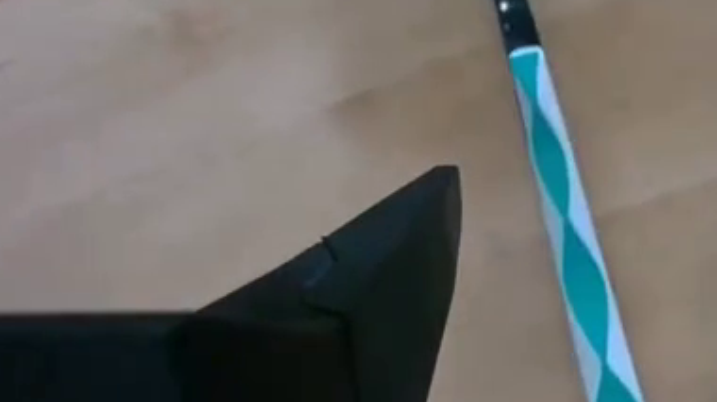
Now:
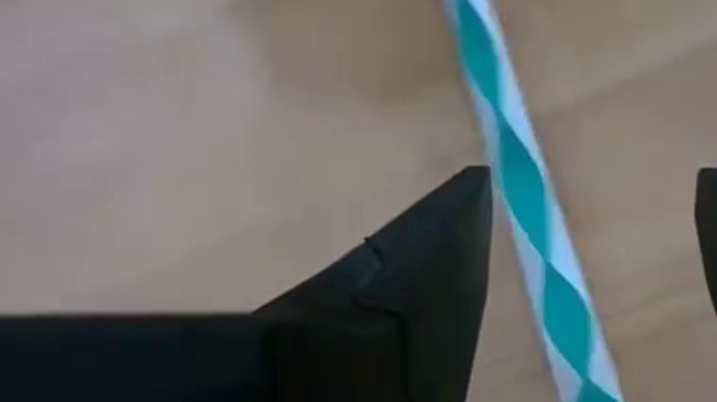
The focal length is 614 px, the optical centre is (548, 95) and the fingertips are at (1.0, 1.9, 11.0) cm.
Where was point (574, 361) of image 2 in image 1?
out of view
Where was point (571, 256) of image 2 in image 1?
[625, 354]
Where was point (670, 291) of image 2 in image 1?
out of view
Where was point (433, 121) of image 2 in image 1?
[503, 218]
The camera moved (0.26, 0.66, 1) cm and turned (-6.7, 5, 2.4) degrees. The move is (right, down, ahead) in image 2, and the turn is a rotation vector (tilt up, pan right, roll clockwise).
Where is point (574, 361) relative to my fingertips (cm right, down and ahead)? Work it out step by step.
Same point in image 1: out of view, so can't triangulate
Depth by eye ≈ 14.8 cm
Right of the camera = (x - centre x) × depth / focal length = (574 - 548) × 14.8 / 614 = 0.6 cm
Down from the camera = (y - centre y) × depth / focal length = (361 - 95) × 14.8 / 614 = 6.4 cm
From the fingertips = (right, down, depth) - fingertips = (0.6, 6.4, 14.8) - (1.0, 1.9, 11.0) = (-0.4, 4.5, 3.8) cm
Would the fingertips close on that exact spot? no
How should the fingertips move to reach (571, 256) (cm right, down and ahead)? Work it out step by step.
Same point in image 1: (625, 354)
Lens distortion: small, but the shift is too small to rely on once the turn is undone
Depth by eye ≈ 14.1 cm
Right of the camera = (x - centre x) × depth / focal length = (571 - 548) × 14.1 / 614 = 0.5 cm
Down from the camera = (y - centre y) × depth / focal length = (256 - 95) × 14.1 / 614 = 3.7 cm
From the fingertips = (right, down, depth) - fingertips = (0.5, 3.7, 14.1) - (1.0, 1.9, 11.0) = (-0.5, 1.8, 3.1) cm
Would the fingertips close on that exact spot? no
